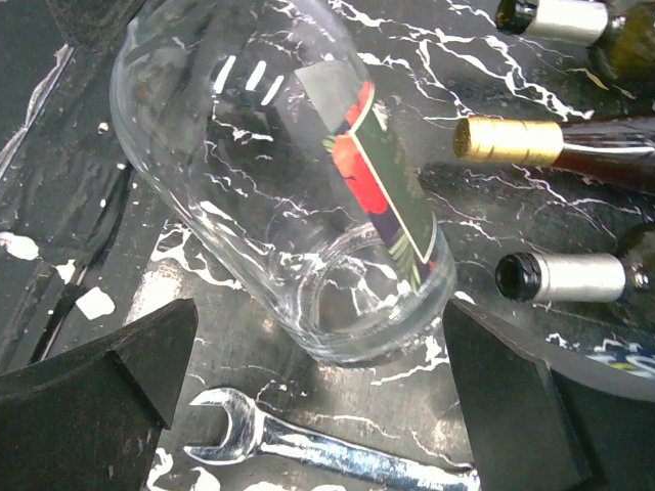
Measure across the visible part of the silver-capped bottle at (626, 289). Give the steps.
Real size ~ 5.9 cm
Edge pixels: (626, 231), (626, 323)
Apparent size = 323 - 231 = 92 px
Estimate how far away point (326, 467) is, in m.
0.27
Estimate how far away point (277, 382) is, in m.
0.27
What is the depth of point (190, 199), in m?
0.16
